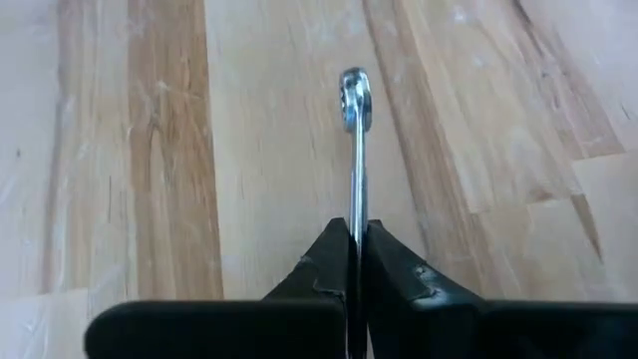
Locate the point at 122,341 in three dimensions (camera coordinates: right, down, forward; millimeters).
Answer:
(-21, 17, 34)

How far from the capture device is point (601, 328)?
34 mm

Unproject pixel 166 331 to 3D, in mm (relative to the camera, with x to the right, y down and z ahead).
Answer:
(-17, 16, 34)

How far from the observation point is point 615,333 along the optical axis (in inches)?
1.34

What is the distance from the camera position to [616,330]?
0.03 metres

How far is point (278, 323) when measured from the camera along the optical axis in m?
0.03

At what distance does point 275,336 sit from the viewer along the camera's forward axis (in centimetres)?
3.4

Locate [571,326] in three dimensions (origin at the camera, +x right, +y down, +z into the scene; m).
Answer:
(0.026, 0.015, 0.034)

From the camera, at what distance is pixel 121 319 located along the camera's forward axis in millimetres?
33

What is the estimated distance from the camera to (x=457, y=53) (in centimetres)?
10.9

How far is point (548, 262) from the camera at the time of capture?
93 mm

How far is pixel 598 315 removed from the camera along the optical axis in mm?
34
